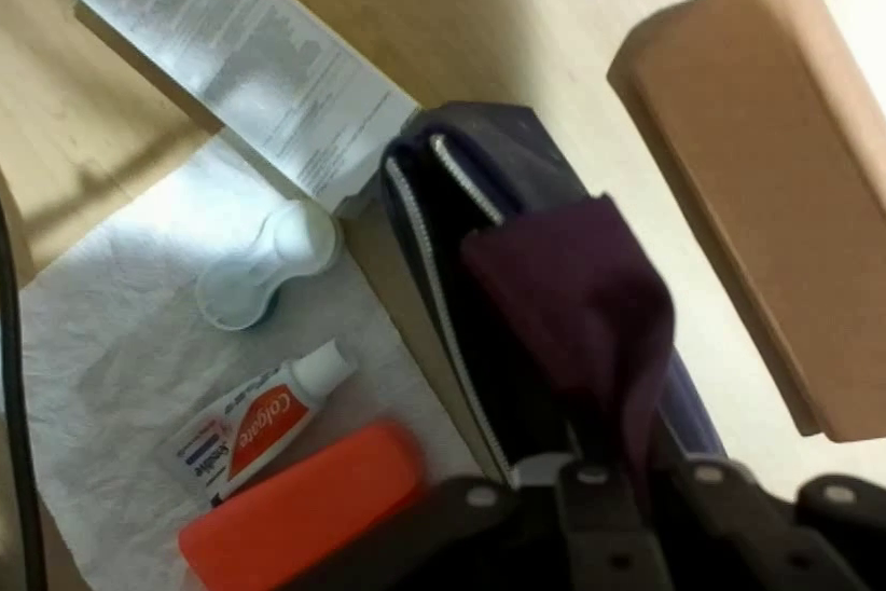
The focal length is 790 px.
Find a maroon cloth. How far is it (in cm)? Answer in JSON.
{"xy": [578, 287], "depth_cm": 15.1}
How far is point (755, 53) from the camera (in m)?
0.25
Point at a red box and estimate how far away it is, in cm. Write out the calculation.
Position in the image: (303, 513)
Edge pixels: (198, 578), (414, 439)
Size in the image = √((414 - 198)² + (578 - 439)²) = 257 px
Real size ≈ 10.7 cm
Depth = focal length · real size / size in the image = 790 · 10.7 / 257 = 32.9 cm
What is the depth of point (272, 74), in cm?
28.3
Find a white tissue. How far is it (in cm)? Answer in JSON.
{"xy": [110, 411], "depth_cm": 34.5}
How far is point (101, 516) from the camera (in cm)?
35.1
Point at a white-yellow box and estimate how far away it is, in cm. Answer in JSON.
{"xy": [260, 78], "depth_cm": 28.4}
